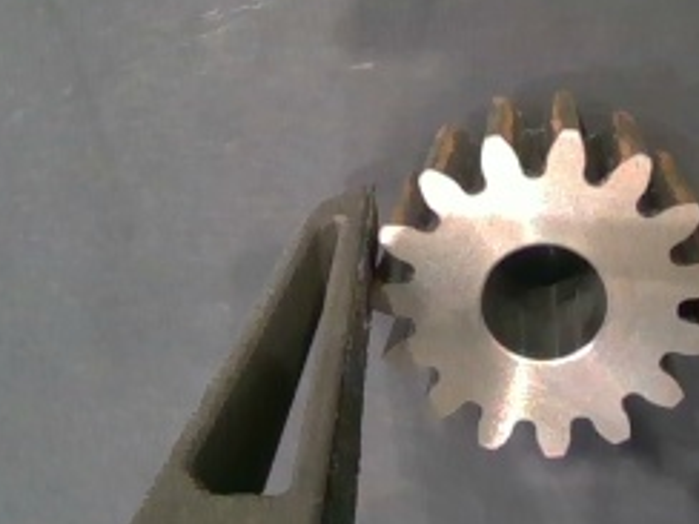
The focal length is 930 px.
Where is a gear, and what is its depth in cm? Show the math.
Pixel: (545, 293)
Edge pixels: (411, 359), (689, 192)
Size in the image = sqrt((689 - 411)^2 + (359 - 192)^2) = 324 px
Actual size ≈ 4.1 cm
Distance from the camera = focal length * actual size / size in the image = 930 * 4.1 / 324 = 11.8 cm
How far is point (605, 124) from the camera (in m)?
0.13
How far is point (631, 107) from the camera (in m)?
0.13
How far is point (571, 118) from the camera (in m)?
0.12
